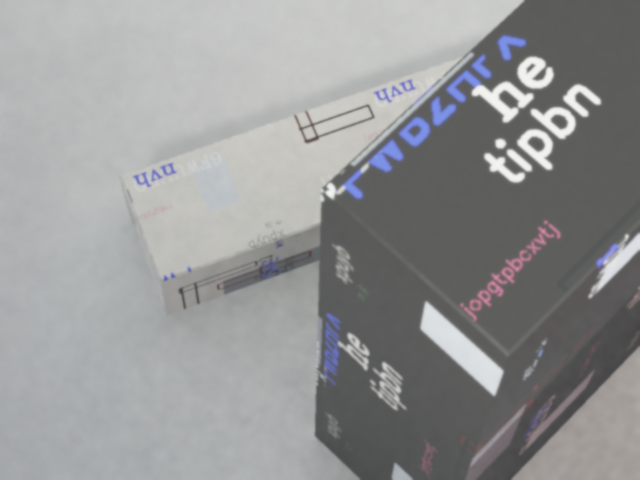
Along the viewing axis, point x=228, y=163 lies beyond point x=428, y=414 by 14 centimeters.
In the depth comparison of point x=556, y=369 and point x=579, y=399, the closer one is point x=556, y=369.
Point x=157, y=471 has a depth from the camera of 65 centimeters.
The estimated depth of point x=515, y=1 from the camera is 72 centimeters.
